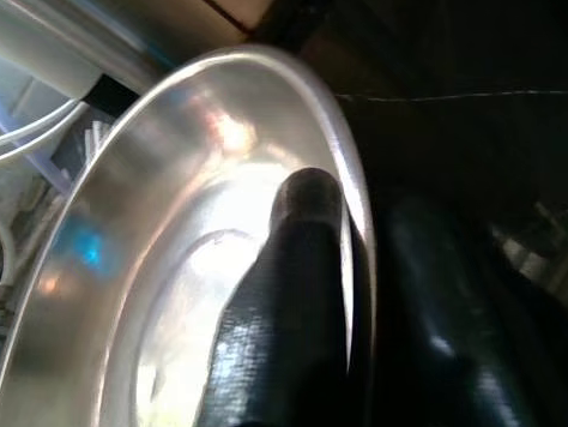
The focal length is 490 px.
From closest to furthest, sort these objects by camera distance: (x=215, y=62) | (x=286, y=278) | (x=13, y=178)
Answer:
(x=286, y=278)
(x=215, y=62)
(x=13, y=178)

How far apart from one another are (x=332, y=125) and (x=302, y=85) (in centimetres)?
2.1

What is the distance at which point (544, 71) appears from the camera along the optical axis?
0.111m

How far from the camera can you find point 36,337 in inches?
7.81

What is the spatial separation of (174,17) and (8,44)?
0.137m

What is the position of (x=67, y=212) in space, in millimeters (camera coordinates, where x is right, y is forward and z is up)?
(-91, 206, 1)

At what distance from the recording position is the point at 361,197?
0.081m

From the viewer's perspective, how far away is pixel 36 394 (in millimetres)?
189

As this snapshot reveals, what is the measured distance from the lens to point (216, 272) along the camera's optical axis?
0.544 feet

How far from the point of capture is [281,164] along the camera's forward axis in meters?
0.155

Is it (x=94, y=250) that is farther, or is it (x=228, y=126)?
(x=94, y=250)

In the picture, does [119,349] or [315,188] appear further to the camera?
[119,349]

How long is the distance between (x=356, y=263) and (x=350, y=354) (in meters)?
0.013

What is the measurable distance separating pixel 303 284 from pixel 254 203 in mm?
100

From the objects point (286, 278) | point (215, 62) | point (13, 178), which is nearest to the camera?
point (286, 278)

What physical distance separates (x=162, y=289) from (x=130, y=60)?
108 millimetres

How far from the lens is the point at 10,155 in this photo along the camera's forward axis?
355 mm

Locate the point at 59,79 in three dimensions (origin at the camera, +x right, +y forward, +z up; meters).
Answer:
(-0.148, 0.317, 0.088)

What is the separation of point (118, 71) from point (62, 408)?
0.147 m

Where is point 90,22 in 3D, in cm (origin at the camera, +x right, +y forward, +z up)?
(-8.4, 20.6, 8.3)

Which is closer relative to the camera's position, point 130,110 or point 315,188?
point 315,188

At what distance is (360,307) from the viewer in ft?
0.230

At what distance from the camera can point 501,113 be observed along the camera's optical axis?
115mm
